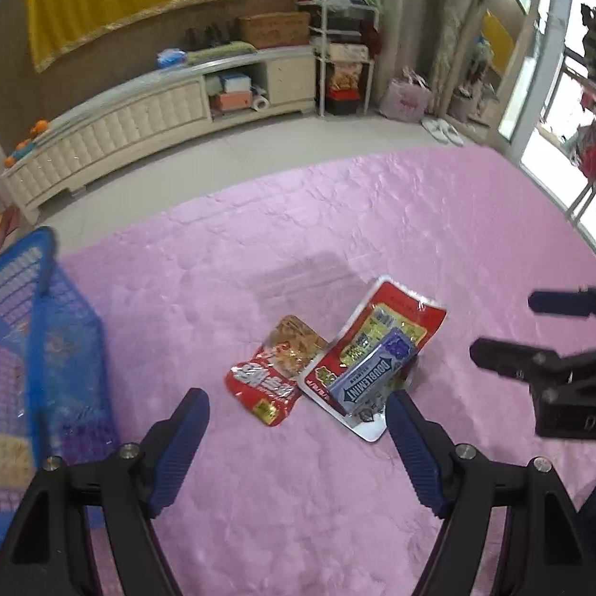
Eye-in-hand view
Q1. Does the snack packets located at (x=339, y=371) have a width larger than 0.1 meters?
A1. no

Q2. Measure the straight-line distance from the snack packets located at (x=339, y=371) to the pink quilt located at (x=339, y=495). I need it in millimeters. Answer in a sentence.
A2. The straight-line distance between the snack packets located at (x=339, y=371) and the pink quilt located at (x=339, y=495) is 104 millimeters.

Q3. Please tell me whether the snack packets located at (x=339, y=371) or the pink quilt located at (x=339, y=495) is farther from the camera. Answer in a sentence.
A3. For the snack packets located at (x=339, y=371) versus the pink quilt located at (x=339, y=495), the deeper object is the snack packets.

